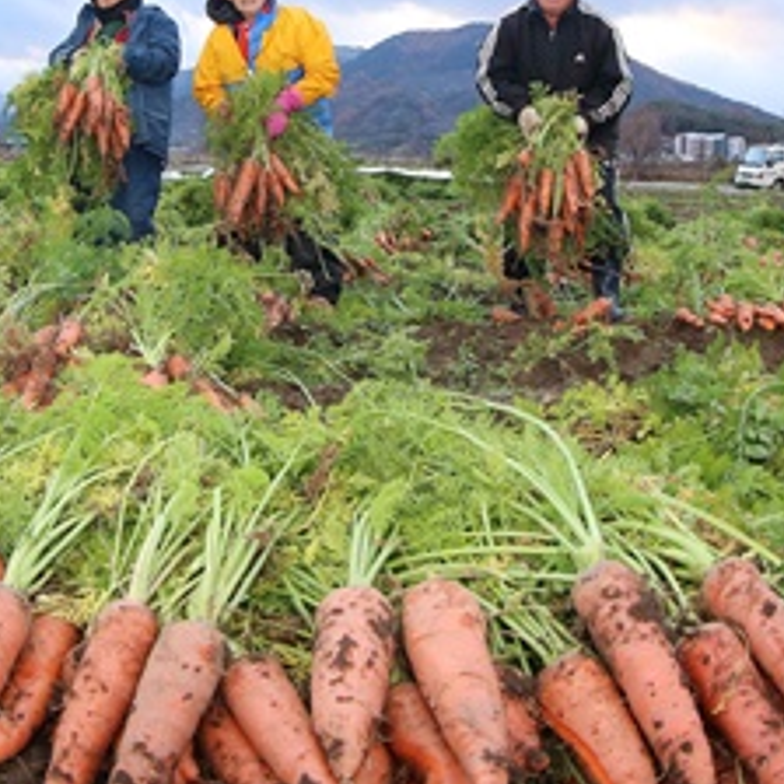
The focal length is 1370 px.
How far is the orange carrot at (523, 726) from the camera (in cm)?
264.6
